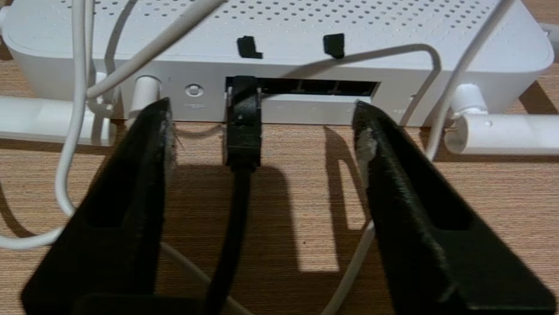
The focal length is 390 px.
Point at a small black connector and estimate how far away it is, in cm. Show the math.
Location: (244, 105)
Endpoints: (226, 123), (261, 123)
Size in the image = 261 - 226 = 35 px
True size ≈ 1.2 cm
Depth = focal length × true size / size in the image = 390 × 1.2 / 35 = 13.4 cm
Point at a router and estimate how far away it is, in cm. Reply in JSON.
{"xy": [350, 30], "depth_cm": 15.5}
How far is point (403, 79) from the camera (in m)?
0.154
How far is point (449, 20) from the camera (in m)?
0.161
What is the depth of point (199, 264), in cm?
13.8
